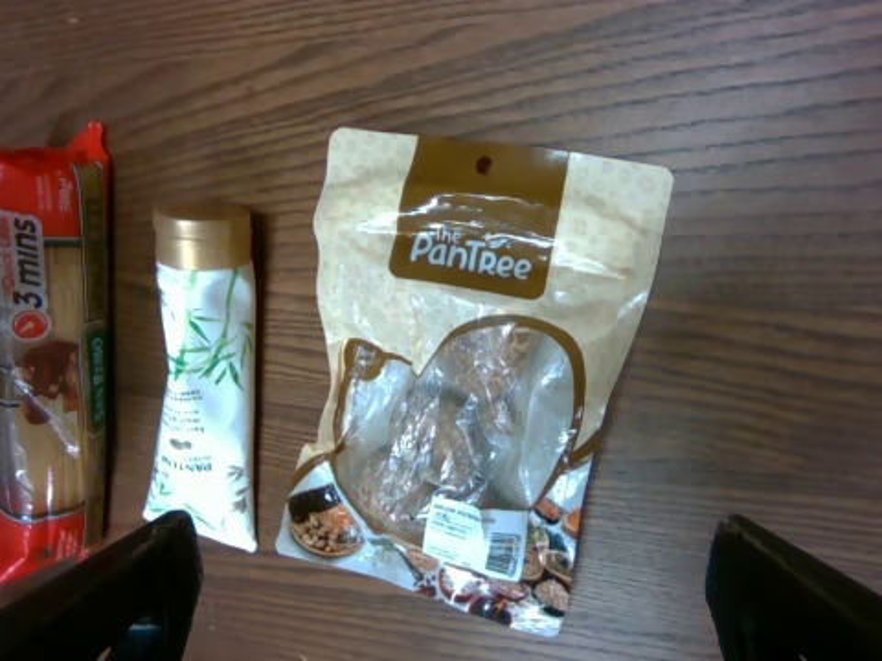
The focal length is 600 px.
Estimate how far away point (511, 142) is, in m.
0.272
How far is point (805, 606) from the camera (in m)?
0.070
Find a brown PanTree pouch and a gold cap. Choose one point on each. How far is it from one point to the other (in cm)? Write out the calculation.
Brown PanTree pouch: at (465, 349), depth ~ 27.1 cm
Gold cap: at (203, 237), depth ~ 29.4 cm
Difference in the image plane ~ 14.0 cm
Depth difference = 29.4 - 27.1 = 2.3 cm
Distance = sqrt(difference in the image plane**2 + depth difference**2) = sqrt(14.0**2 + 2.3**2) = 14.2 cm
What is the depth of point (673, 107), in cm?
24.5
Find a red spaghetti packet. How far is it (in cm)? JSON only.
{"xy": [37, 349], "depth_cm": 35.0}
